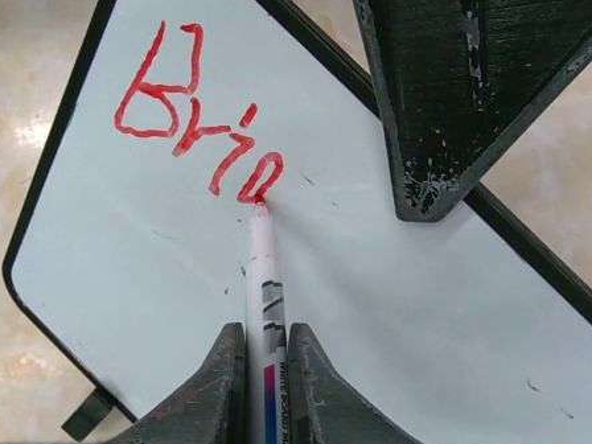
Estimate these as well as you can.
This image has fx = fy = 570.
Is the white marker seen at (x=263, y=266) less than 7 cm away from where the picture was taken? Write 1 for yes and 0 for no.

0

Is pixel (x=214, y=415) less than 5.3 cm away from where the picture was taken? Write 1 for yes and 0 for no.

0

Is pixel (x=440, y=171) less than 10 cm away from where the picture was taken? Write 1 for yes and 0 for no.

0

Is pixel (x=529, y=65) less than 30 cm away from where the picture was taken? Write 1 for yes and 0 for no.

1

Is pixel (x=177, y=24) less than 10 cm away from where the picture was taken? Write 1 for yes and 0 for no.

0

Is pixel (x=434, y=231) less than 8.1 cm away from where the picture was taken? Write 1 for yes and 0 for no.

0

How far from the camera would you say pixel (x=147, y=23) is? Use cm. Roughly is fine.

18 cm.

